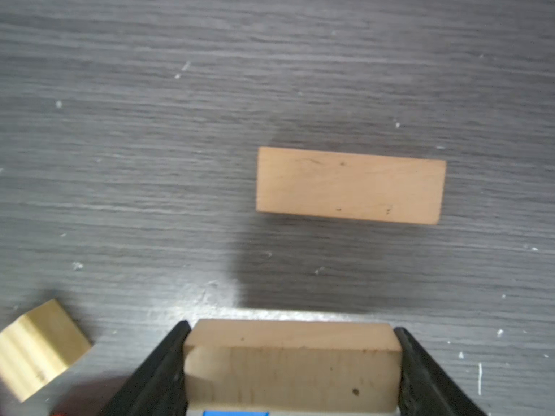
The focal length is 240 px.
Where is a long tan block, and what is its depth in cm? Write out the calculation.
Location: (254, 365)
Opposite edges: (184, 364), (400, 368)
Apparent size = √((400 - 184)² + (368 - 364)²) = 216 px
Actual size ≈ 6.9 cm
Distance = focal length · actual size / apparent size = 240 · 6.9 / 216 = 7.7 cm
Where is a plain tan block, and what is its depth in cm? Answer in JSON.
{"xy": [37, 347], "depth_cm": 10.9}
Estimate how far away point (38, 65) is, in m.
0.107
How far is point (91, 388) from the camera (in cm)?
12.8
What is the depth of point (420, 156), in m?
0.106
